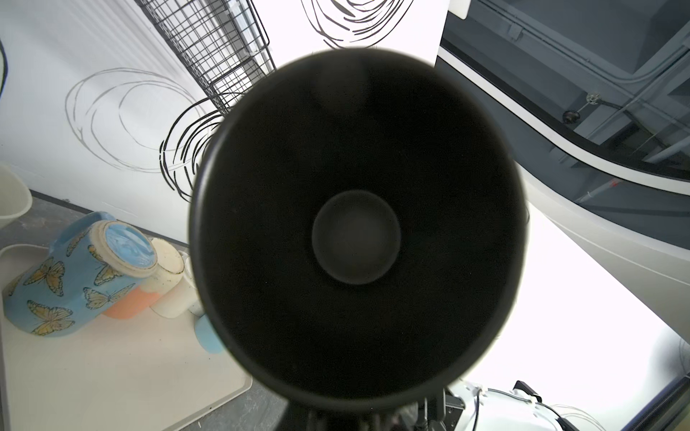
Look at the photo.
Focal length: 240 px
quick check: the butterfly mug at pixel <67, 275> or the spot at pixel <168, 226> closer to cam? The butterfly mug at pixel <67, 275>.
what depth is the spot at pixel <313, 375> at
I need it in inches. 2.6 inches.
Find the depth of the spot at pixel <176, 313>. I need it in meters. 0.452 meters.
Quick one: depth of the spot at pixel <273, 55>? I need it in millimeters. 468 millimeters.
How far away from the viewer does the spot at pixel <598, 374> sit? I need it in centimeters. 63.7 centimeters.
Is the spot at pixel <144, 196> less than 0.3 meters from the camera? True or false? False.
